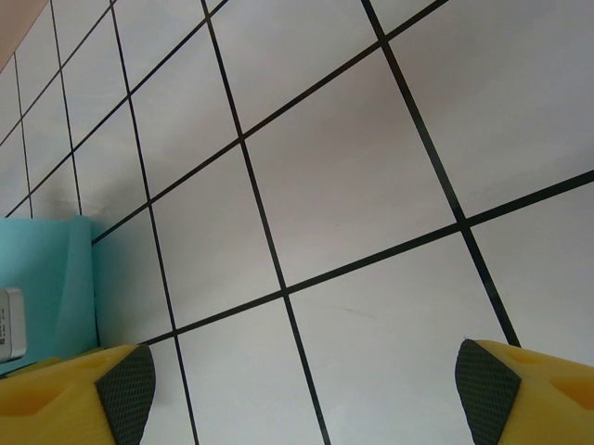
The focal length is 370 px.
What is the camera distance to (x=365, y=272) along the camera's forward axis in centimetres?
18.1

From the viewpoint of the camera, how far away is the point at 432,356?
0.161 m

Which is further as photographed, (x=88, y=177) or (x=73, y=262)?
(x=88, y=177)

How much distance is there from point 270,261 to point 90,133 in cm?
24.4

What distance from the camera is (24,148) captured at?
42.1 centimetres

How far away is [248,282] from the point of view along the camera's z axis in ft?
0.727

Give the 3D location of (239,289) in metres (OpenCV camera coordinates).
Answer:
(-0.035, 0.039, 0.224)

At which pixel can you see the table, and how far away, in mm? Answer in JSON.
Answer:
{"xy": [353, 184], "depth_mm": 187}

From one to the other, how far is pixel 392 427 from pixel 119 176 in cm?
27.4

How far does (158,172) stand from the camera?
27.7 centimetres

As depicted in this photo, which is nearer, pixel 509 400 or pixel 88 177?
pixel 509 400

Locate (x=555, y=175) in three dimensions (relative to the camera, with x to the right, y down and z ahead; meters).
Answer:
(0.100, -0.020, 0.140)

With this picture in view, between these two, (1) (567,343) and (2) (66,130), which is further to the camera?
(2) (66,130)

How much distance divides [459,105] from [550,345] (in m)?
0.104

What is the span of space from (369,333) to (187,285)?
0.134 metres

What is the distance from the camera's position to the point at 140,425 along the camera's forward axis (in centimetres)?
8.8

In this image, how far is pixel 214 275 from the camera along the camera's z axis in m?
0.237

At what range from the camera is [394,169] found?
0.176m
